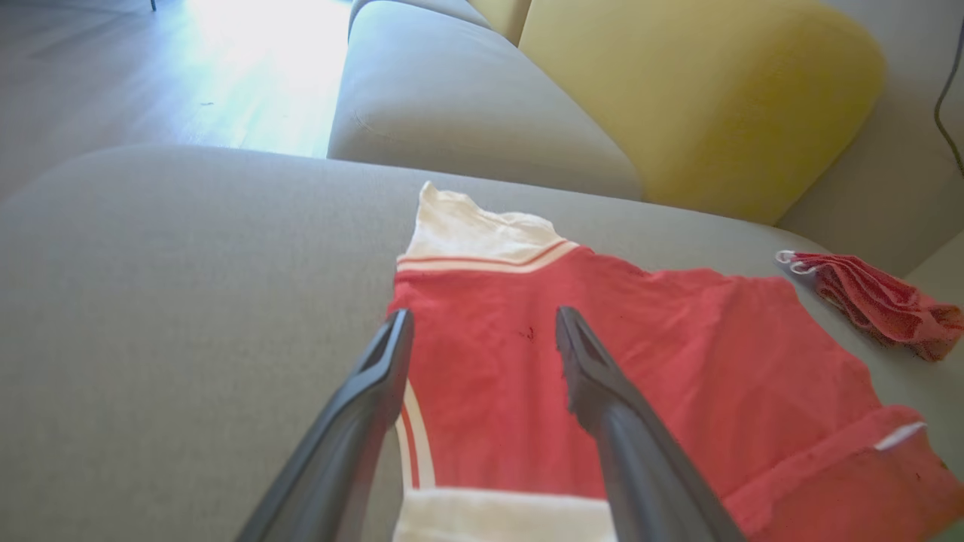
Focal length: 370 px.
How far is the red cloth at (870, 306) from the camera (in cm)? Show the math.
Actual size ~ 6.5 cm
Endpoints: (860, 327), (887, 274)
Apparent size = sqrt((887 - 860)**2 + (327 - 274)**2) = 59 px
Depth = focal length * actual size / apparent size = 370 * 6.5 / 59 = 40.8 cm
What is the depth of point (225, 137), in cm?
102.2
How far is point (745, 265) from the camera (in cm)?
42.5
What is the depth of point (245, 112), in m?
1.147
